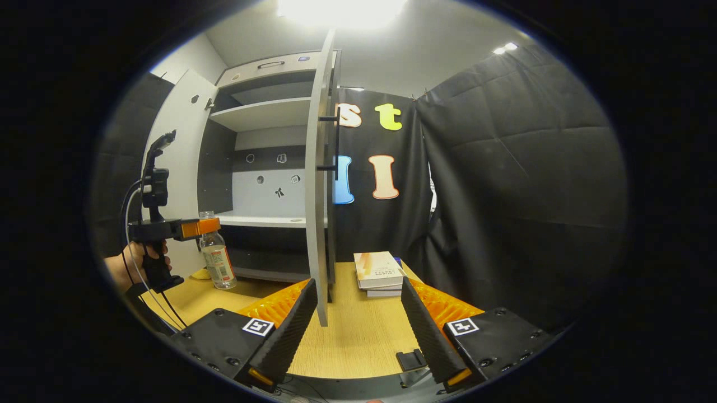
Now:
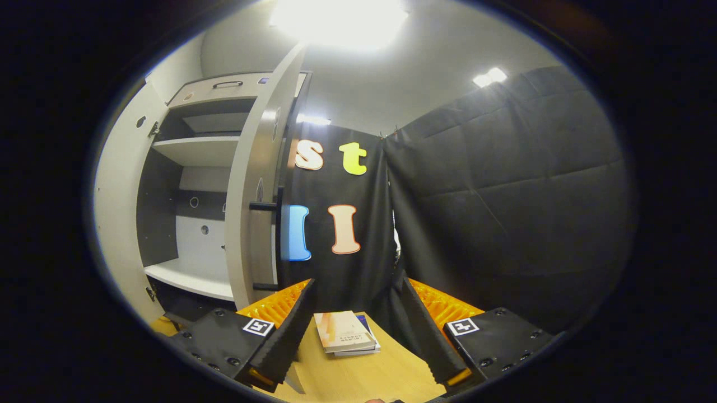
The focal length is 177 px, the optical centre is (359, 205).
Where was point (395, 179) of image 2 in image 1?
[428, 133]
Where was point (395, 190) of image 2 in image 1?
[429, 142]
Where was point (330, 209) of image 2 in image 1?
[371, 159]
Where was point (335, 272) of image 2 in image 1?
[375, 215]
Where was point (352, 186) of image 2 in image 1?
[390, 139]
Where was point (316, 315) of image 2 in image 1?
[355, 255]
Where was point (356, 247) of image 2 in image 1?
[395, 193]
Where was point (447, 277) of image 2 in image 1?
[476, 219]
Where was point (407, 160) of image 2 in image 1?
[438, 116]
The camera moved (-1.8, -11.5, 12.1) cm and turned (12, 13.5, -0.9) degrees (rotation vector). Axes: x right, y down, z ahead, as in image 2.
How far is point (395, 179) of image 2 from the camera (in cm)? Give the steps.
Same point in image 1: (428, 133)
Lens distortion: too large to triangulate
Depth ≈ 106.0 cm
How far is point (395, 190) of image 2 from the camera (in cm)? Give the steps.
Same point in image 1: (429, 142)
Lens distortion: too large to triangulate
Depth ≈ 105.3 cm
